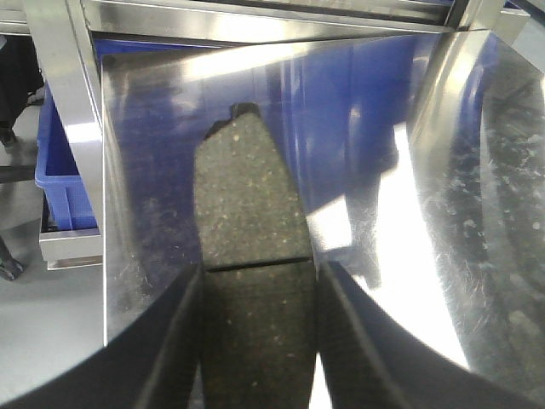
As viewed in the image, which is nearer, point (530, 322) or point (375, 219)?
point (530, 322)

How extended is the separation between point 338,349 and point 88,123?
602 mm

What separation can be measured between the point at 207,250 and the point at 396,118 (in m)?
0.440

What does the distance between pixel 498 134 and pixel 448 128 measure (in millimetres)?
57

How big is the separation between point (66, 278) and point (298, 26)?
102.6cm

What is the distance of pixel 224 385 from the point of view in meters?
0.109

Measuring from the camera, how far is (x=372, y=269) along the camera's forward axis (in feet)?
1.134

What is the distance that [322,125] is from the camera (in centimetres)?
48.6

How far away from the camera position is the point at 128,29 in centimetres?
54.4

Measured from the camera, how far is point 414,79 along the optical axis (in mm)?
573

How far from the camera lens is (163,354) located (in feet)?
0.240

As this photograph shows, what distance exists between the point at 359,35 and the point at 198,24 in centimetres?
25.1

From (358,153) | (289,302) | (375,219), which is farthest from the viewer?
(358,153)

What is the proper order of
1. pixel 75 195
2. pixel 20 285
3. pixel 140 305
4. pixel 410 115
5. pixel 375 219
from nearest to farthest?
1. pixel 140 305
2. pixel 375 219
3. pixel 410 115
4. pixel 75 195
5. pixel 20 285

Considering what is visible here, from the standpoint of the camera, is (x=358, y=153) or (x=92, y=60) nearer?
(x=358, y=153)

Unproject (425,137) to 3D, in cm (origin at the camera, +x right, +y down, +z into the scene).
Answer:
(18.6, -5.4, 48.1)

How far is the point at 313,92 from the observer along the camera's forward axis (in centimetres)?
53.3

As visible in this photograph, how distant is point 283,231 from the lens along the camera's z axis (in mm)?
114

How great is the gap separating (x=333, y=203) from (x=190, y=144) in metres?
0.164

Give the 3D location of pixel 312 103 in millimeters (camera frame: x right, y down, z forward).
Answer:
(62, -101, 516)

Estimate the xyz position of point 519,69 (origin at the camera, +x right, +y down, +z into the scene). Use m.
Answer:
(0.371, -0.167, 0.607)

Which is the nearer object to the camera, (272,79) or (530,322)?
(530,322)

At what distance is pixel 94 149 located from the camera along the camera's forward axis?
0.657 m
